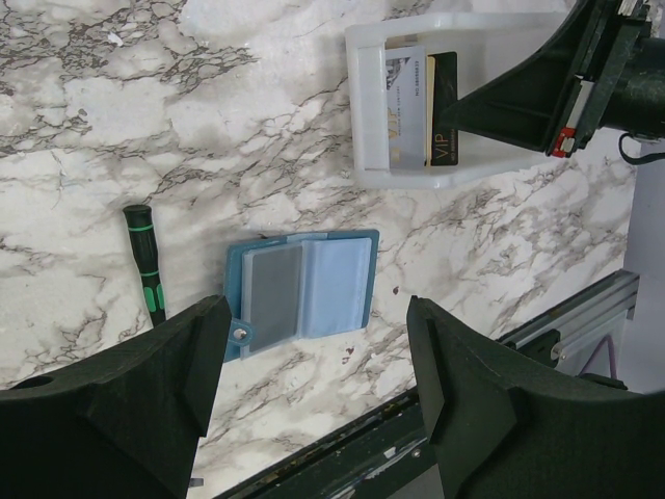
Pixel (245, 381) is at a depth of 37.6 cm.
The direct distance between pixel (435, 184) and pixel (435, 306) works out to 19.6 cm.
Comparing pixel (197, 322) with pixel (543, 325), the object at greater depth is pixel (543, 325).
